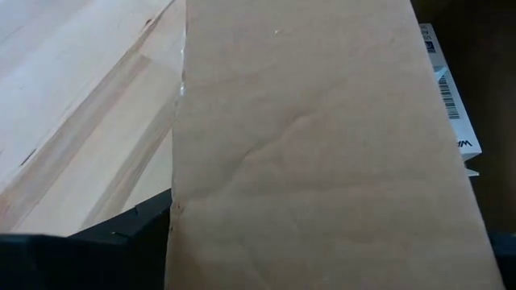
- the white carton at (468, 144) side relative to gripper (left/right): right
